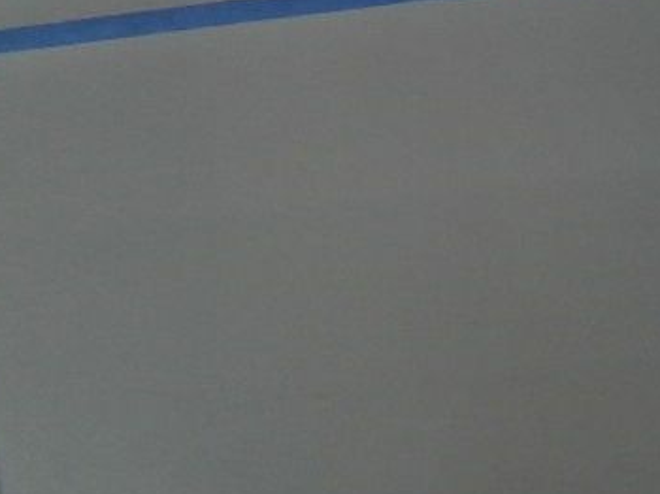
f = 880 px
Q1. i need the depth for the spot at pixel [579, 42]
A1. 326 millimeters

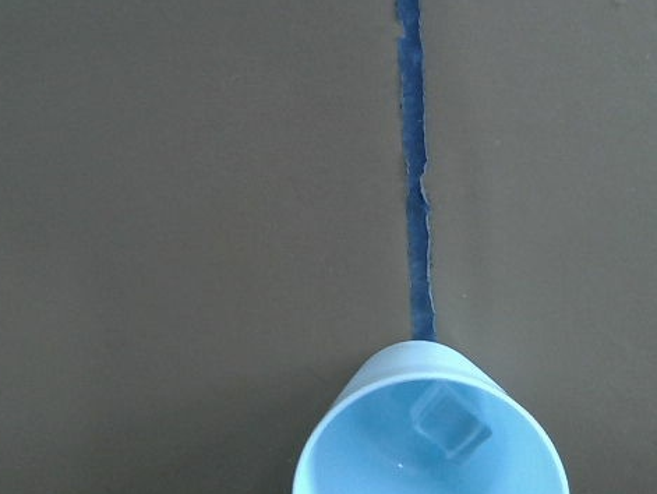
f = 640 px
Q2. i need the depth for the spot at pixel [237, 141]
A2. 261 millimeters

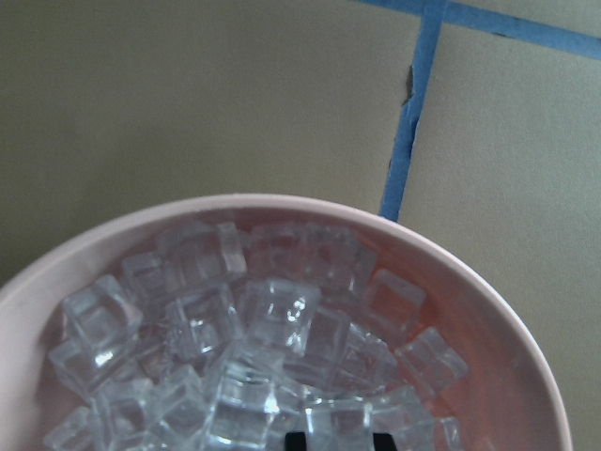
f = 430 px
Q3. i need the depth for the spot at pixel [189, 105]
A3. 208 millimeters

